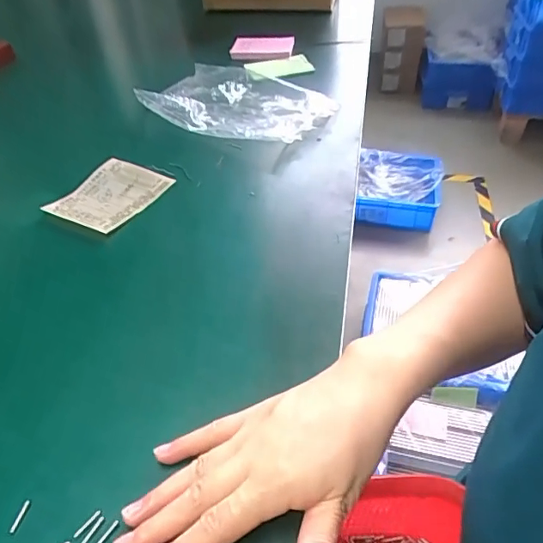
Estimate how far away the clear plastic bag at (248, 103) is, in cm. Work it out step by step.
Edges: (133, 91), (339, 107)
Actual span ≈ 27.6 cm
Span in pixels = sqrt((339 - 133)^2 + (107 - 91)^2) = 207 px
Focal length ≈ 490 px
Distance from the camera = focal length * actual span / span in pixels = 490 * 27.6 / 207 = 65.3 cm
